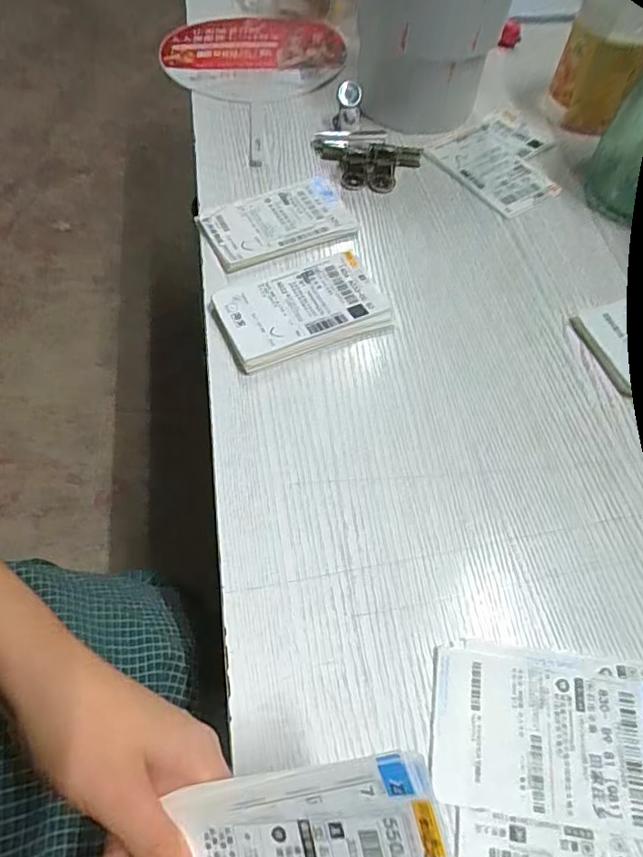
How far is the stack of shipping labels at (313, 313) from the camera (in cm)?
43.8
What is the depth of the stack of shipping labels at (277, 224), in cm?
49.1
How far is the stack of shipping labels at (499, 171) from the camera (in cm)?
55.6
